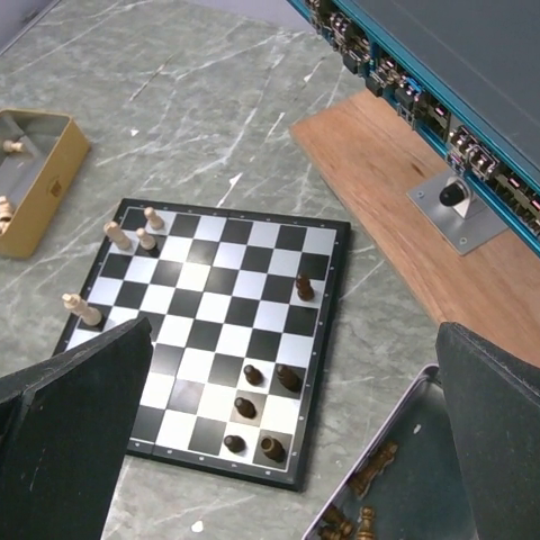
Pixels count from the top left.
The plank @ (493, 289) sideways from the fingers: how far? Right: 18.9 centimetres
I need to center on the board @ (212, 286). Shift left or right? Left
how far do the fingers have to go forward to get to the board @ (212, 286) 24.2 centimetres
Along the tool's pointing axis, how far past the tip is the plank @ (493, 289)? 22.1 centimetres
